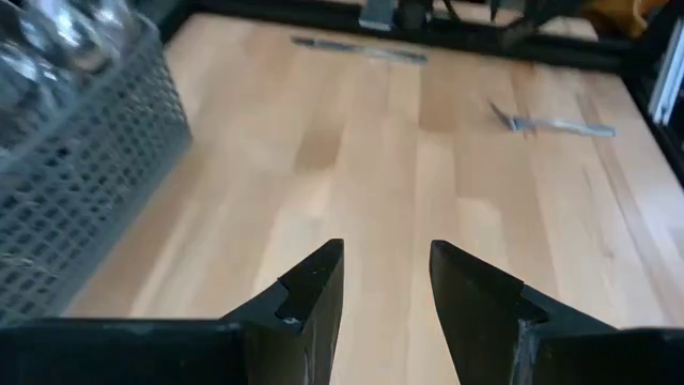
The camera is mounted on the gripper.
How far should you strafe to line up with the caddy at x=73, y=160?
The horizontal offset in the image from the tool tip to the caddy at x=73, y=160 is 214 mm to the left.
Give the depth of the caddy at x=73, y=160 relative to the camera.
By my estimate, the caddy at x=73, y=160 is 256 mm from the camera.
